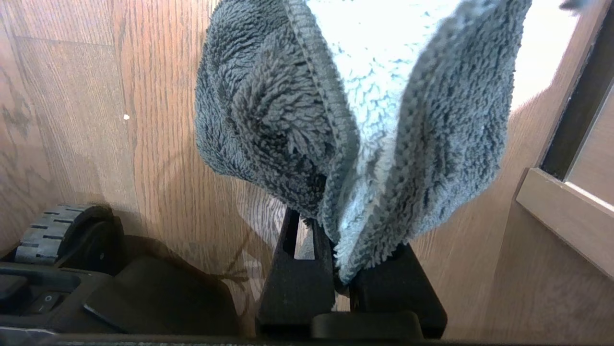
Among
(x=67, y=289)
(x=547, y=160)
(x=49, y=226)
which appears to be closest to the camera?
(x=67, y=289)

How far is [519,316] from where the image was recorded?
0.60m

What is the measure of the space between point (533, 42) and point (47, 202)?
0.79 meters

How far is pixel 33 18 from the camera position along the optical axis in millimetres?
405

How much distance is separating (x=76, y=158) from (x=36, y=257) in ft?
0.52

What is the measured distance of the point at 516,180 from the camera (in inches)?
19.60

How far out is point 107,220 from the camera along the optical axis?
48.9 centimetres

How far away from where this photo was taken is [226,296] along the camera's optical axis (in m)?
0.58

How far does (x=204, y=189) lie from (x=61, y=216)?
0.19m

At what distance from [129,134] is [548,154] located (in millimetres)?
644

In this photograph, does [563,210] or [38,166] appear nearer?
[563,210]

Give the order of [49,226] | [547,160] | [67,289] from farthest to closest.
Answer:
[547,160]
[49,226]
[67,289]

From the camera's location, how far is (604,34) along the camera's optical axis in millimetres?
402

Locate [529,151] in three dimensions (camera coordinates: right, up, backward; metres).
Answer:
(0.362, 0.031, -0.483)

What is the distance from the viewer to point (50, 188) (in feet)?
1.64

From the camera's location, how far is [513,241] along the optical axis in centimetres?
53.7

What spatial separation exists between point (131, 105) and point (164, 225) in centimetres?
20.3

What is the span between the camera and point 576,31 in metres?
0.42

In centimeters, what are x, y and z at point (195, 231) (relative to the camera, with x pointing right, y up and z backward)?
(-18.7, -10.4, -53.3)

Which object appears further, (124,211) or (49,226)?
(124,211)

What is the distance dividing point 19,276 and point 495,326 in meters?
0.77

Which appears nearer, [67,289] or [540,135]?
[67,289]

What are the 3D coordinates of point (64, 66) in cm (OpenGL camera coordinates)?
(-33.3, 14.6, -42.8)
